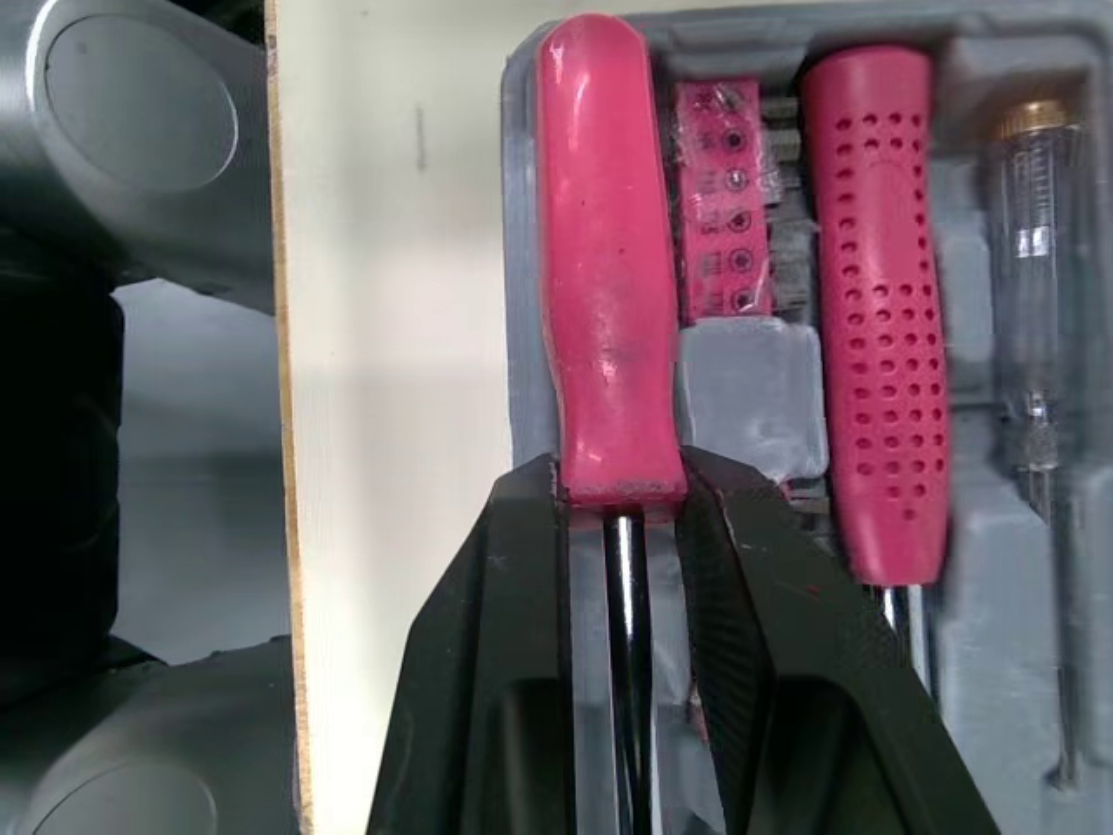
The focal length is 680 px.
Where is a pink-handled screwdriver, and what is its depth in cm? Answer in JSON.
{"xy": [607, 261], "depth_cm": 9.4}
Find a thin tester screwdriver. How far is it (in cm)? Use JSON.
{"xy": [1035, 348], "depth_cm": 12.4}
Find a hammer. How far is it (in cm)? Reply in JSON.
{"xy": [879, 296], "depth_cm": 12.0}
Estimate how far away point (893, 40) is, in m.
0.120
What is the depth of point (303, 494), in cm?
17.4
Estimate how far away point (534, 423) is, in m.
0.114
